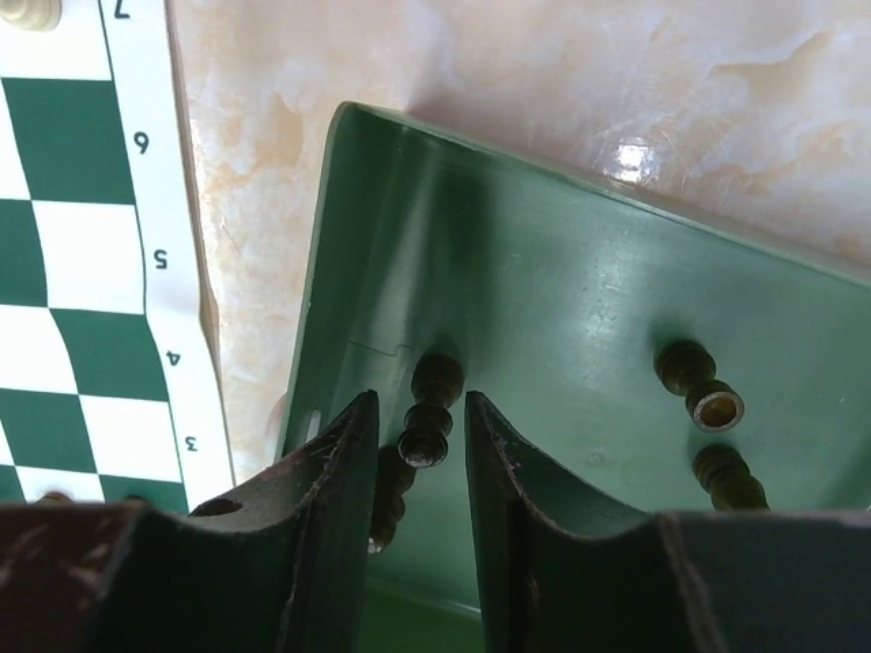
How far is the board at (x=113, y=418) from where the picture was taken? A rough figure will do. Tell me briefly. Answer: 21 centimeters or so.
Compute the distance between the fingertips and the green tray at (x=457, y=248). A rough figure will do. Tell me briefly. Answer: About 5 centimeters.
